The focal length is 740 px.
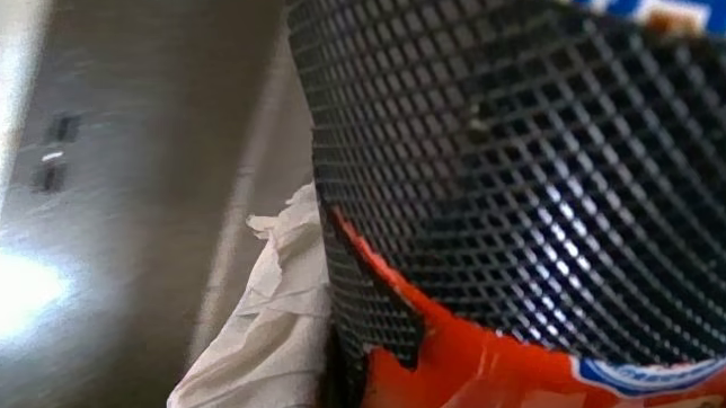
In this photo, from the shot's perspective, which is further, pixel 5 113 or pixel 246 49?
pixel 246 49

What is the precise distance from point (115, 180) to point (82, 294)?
0.079 metres

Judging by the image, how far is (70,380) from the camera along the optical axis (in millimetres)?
512

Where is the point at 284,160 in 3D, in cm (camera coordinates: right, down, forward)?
(-5.9, -3.3, 57.9)

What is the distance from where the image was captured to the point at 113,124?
48.4 cm

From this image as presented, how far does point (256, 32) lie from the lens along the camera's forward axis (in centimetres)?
55.7

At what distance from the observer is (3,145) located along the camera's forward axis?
0.436 meters

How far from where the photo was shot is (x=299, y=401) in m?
0.091

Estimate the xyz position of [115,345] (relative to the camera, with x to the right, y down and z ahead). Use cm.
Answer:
(-17.4, 10.1, 53.5)

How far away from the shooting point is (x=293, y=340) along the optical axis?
0.100 metres

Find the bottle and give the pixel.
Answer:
(603, 159)

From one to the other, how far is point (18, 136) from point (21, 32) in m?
0.059

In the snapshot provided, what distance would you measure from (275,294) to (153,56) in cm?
41.9

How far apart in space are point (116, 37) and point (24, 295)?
16.9cm

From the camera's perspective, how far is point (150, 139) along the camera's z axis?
0.509m

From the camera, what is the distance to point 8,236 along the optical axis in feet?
1.478
